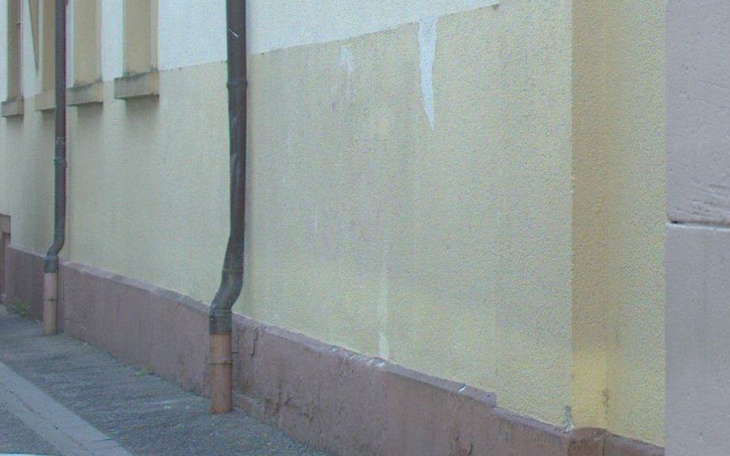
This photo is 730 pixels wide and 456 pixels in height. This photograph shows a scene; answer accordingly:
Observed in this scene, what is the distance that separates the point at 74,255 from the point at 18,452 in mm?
8740

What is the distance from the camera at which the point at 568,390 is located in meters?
8.17

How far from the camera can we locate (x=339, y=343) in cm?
1215

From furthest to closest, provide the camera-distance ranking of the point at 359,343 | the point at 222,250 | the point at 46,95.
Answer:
the point at 46,95
the point at 222,250
the point at 359,343

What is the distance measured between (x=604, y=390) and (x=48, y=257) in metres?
16.7

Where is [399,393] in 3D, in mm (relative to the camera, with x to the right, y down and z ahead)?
(131, 630, 10729)

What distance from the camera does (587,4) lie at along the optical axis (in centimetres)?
798

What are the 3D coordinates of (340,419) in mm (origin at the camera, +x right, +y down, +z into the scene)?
(-105, 812, 11934)

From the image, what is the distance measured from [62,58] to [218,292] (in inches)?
331

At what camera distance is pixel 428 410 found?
1028 cm

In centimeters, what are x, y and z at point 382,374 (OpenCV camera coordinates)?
(7, 58, 1107)

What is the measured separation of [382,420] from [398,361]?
0.25 m

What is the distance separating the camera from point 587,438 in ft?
26.4

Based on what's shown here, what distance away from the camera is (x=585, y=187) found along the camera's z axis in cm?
803

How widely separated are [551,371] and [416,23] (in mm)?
2534

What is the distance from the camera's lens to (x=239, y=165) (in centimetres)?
1479

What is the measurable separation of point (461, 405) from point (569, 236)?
1.77 m

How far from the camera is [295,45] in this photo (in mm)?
13075

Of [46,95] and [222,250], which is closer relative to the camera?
[222,250]

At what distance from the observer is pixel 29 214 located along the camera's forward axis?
88.5 feet

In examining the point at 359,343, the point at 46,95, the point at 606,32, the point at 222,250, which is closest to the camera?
the point at 606,32
